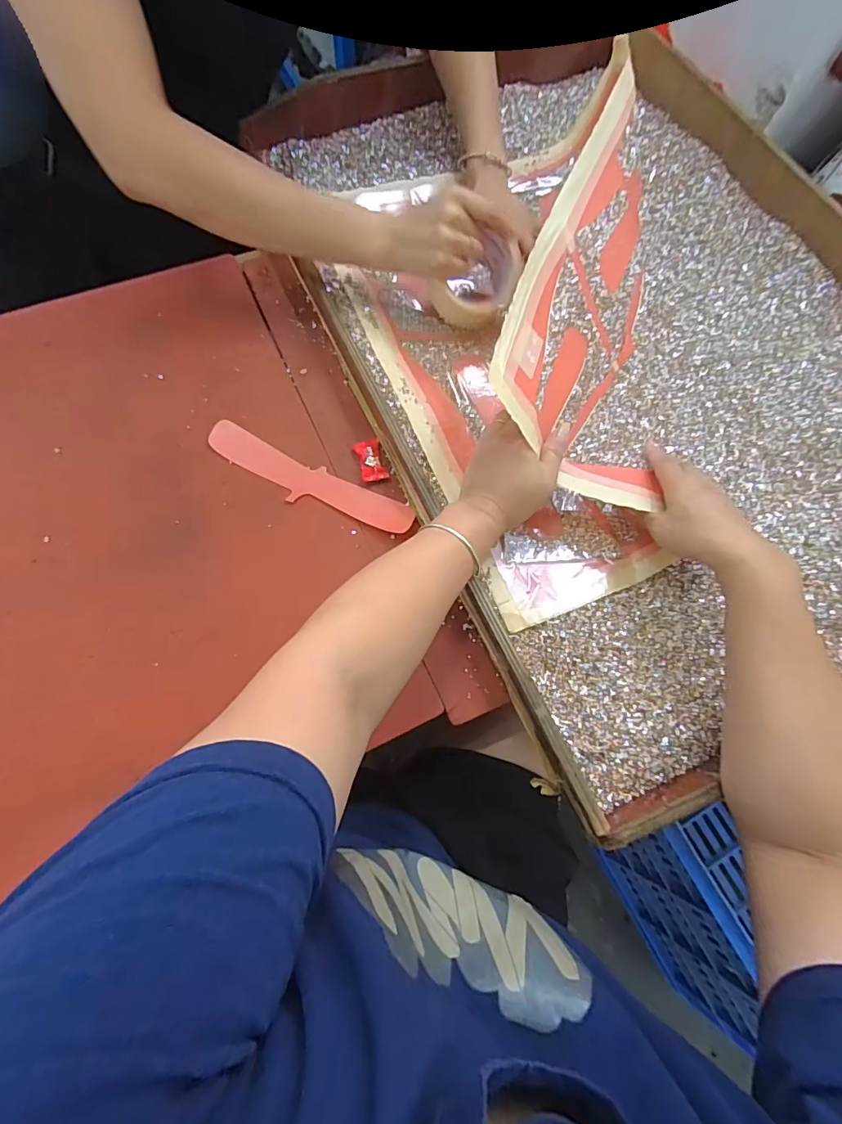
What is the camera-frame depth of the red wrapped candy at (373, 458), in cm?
48.5
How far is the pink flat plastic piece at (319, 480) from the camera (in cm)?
48.0
